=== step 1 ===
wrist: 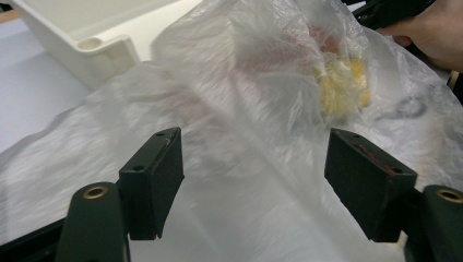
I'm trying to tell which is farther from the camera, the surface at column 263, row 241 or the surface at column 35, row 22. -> Between the surface at column 263, row 241 and the surface at column 35, row 22, the greater distance from the camera belongs to the surface at column 35, row 22.
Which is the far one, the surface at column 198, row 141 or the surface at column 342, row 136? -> Given the surface at column 198, row 141 and the surface at column 342, row 136, the farther one from the lens is the surface at column 198, row 141.
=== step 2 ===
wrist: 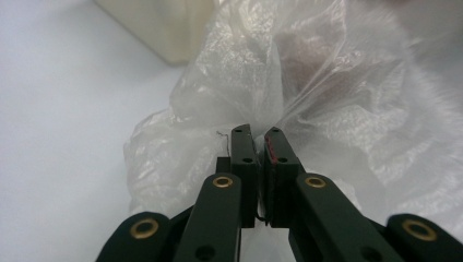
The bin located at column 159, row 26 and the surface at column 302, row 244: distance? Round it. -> The 3D distance between the bin located at column 159, row 26 and the surface at column 302, row 244 comes to 0.16m.
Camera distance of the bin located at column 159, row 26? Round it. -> The range from the camera to the bin located at column 159, row 26 is 0.17m.
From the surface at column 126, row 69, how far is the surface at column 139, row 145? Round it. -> Measured in 3D, the distance from the surface at column 126, row 69 to the surface at column 139, row 145 is 0.08m.
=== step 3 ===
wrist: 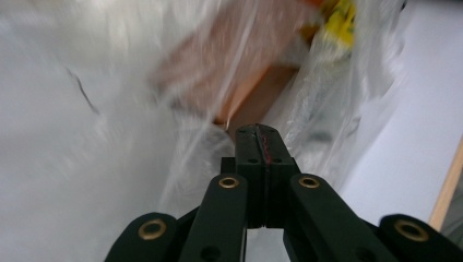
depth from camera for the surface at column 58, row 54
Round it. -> The surface at column 58, row 54 sits 0.19m from the camera.
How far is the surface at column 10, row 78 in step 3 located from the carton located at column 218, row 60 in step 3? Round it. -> The straight-line distance between the surface at column 10, row 78 in step 3 and the carton located at column 218, row 60 in step 3 is 0.16m.
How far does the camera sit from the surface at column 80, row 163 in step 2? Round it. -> In camera coordinates, the surface at column 80, row 163 in step 2 has a depth of 0.15m.
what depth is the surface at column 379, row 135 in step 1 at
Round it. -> The surface at column 379, row 135 in step 1 has a depth from the camera of 0.21m.
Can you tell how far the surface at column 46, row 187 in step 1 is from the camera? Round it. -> The depth of the surface at column 46, row 187 in step 1 is 0.19m.
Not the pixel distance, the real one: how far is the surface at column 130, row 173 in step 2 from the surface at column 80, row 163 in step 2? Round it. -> The vector from the surface at column 130, row 173 in step 2 to the surface at column 80, row 163 in step 2 has a length of 0.04m.
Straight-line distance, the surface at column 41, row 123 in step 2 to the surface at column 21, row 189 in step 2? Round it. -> A straight line from the surface at column 41, row 123 in step 2 to the surface at column 21, row 189 in step 2 would be 0.05m long.
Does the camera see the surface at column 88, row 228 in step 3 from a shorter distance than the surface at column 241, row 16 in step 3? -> yes
